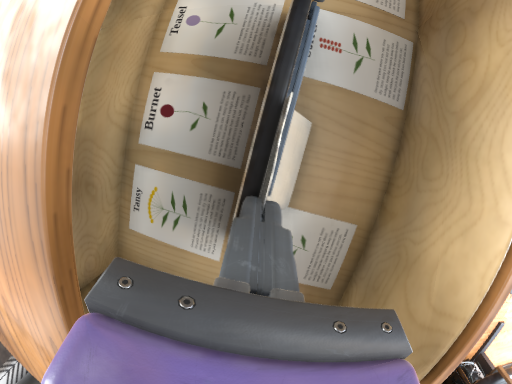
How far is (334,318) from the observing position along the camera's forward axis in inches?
2.39

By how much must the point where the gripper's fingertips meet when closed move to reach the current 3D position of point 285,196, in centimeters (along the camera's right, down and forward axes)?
(3.0, -1.2, 10.0)

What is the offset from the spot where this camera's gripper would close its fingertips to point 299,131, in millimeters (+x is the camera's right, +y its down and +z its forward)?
(40, -75, 69)

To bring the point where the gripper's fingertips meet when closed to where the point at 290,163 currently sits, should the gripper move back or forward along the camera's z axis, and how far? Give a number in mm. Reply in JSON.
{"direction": "forward", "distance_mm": 77}

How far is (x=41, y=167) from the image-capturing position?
65 millimetres

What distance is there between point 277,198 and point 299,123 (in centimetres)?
7.4

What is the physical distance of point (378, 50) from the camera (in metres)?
0.232

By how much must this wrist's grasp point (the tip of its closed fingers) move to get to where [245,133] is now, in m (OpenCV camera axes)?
(-0.014, -0.086, 0.123)

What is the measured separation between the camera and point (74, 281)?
0.302 ft

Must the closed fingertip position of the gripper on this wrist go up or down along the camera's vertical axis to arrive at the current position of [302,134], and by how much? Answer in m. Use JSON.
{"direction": "up", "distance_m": 0.075}

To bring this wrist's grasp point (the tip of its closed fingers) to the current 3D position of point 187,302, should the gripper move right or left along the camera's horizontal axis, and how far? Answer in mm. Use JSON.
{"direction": "left", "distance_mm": 19}

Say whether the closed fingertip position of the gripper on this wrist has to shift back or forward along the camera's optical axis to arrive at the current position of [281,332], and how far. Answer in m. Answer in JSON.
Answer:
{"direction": "back", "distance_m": 0.099}

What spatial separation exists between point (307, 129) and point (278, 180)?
74 millimetres

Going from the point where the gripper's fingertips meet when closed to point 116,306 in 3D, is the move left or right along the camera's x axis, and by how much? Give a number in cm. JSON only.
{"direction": "left", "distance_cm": 3.6}

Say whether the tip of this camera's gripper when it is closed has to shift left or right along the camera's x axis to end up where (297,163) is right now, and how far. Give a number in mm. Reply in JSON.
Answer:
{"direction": "right", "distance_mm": 43}

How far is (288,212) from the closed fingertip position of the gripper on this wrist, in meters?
0.142

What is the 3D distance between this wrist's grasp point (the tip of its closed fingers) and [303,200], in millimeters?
143

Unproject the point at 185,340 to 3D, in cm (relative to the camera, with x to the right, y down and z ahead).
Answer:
(-1.6, 3.5, 4.6)

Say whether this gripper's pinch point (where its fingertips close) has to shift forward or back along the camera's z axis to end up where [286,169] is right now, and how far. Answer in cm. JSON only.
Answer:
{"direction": "forward", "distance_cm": 7.1}

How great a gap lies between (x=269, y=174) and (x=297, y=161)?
0.117m
